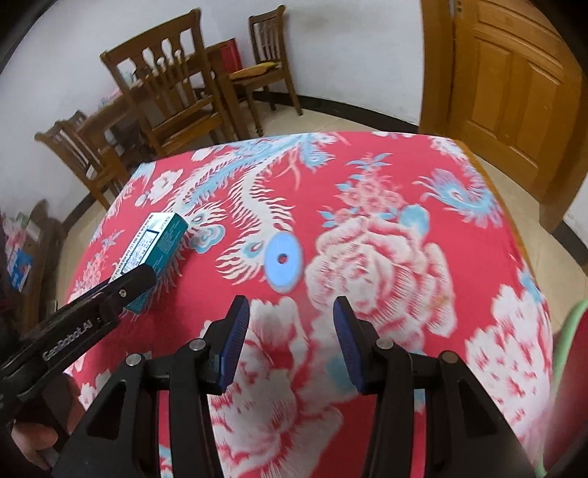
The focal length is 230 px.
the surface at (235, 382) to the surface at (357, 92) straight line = 1.548 m
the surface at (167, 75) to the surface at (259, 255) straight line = 0.920 m
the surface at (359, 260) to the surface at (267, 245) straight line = 0.075 m
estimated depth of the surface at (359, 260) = 0.161 m
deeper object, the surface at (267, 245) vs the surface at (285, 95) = The surface at (285, 95)
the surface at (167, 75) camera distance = 0.604 m
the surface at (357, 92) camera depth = 1.164 m
